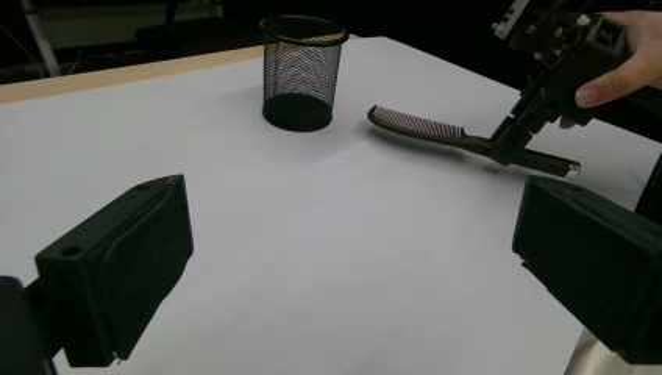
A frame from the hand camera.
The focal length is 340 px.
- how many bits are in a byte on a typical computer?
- 8 bits
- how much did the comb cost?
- I can't tell the comb's price from a photo.
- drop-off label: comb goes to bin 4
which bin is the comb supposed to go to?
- The comb goes to bin 4.
- Compute the depth of the comb located at [436, 133] in camera coordinates. Answer in centimeters.
- Roughly 36.4 centimeters
- how far apart pixel [71, 97] and the comb located at [436, 133]
Answer in centimeters.
- Roughly 40.4 centimeters
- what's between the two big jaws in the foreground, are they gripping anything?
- nothing, they're open and empty
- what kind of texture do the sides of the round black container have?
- open wire mesh
- Looking at this photo, what's the depth of pixel [539, 163]? Answer in centimeters.
- Roughly 33.0 centimeters
- Between pixel [539, 163] and pixel [327, 175], what's the distance? Answer in centimeters.
- Roughly 20.9 centimeters
